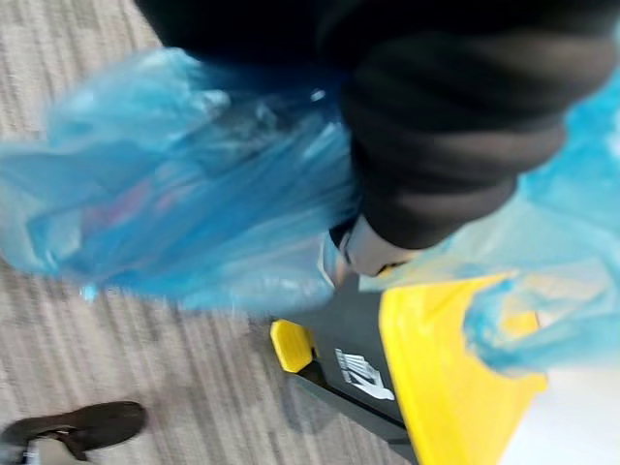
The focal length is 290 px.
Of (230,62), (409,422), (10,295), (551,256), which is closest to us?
(230,62)

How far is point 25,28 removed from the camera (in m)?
0.45

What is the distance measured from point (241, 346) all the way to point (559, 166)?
0.65 m

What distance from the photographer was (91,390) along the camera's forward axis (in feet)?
1.60

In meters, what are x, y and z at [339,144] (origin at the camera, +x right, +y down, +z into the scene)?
(0.006, -0.029, 0.086)

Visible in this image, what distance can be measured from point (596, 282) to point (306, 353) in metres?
0.56

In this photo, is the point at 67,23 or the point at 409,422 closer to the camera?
the point at 409,422

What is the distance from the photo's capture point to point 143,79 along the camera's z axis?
8.2 cm

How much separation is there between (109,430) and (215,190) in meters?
0.60

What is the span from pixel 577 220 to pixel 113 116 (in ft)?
0.52

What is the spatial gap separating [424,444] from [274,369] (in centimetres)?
42.8

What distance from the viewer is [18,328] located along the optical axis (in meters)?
0.44

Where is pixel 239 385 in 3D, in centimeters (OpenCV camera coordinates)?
(-16.9, 30.9, 62.7)

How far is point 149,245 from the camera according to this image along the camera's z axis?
0.408 feet

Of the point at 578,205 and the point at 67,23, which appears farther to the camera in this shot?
the point at 67,23

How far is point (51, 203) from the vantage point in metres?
0.12

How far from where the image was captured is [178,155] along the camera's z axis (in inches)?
3.92

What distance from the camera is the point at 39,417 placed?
17.56 inches

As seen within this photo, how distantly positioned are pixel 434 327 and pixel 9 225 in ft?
1.11

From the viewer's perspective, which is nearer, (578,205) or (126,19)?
(578,205)

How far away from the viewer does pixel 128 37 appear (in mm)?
536

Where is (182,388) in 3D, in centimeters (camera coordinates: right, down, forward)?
(-26.2, 28.6, 56.5)

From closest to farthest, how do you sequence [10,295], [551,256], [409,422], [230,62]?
[230,62], [551,256], [409,422], [10,295]
